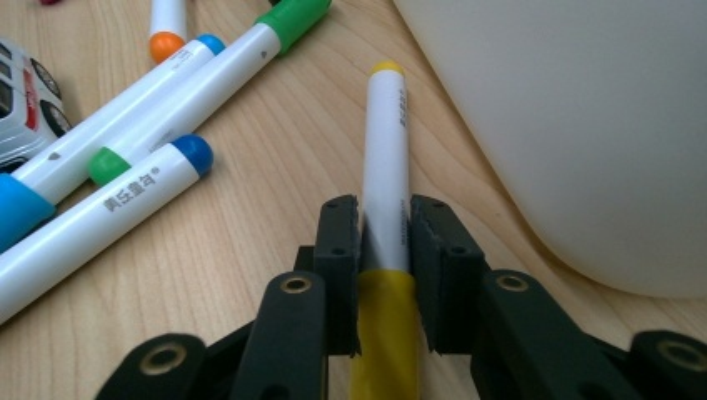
For this image, determine the depth of pixel (174, 77).
It's 13.7 cm away.
camera to pixel (699, 129) distance pls
About 6.3 cm.
How much distance separates the camera from pixel (307, 95)?
About 15.2 cm.
i need the depth for pixel (87, 297)
It's roughly 10.6 cm from the lens.
